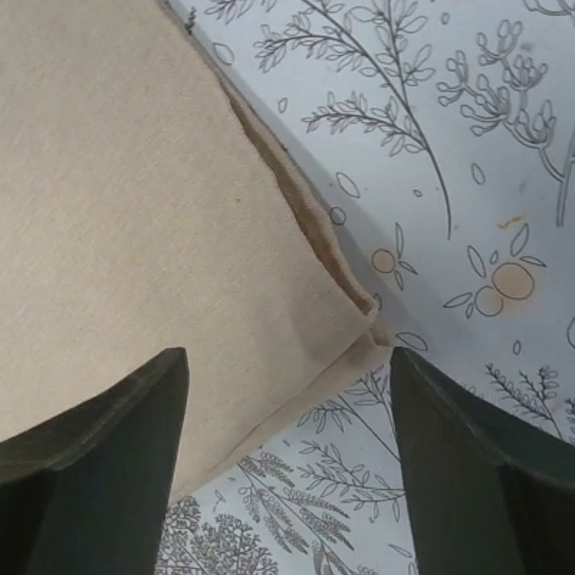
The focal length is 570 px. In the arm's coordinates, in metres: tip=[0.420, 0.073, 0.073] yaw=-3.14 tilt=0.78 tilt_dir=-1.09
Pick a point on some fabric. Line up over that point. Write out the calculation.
Fabric: at (59, 209)
Where the gripper would land: (352, 316)
Offset right in the picture ≈ -0.141 m
Offset up in the picture ≈ 0.033 m
Picture right, in the arm's axes = (cos(yaw), sin(yaw)) = (cos(-3.14), sin(-3.14)) = (-1.000, -0.002)
Picture up, in the arm's axes = (-sin(yaw), cos(yaw)) = (0.002, -1.000)
Move = offset right × picture right + offset up × picture up = -0.141 × (-1.000, -0.002) + 0.033 × (0.002, -1.000) = (0.141, -0.033) m
Target = tip + move = (0.420, 0.073) + (0.141, -0.033) = (0.561, 0.040) m
Length of the move = √(0.141² + (-0.033)²) = 0.145 m
Lined up already (within 0.02 m)? 0.145 ≥ 0.02, so no
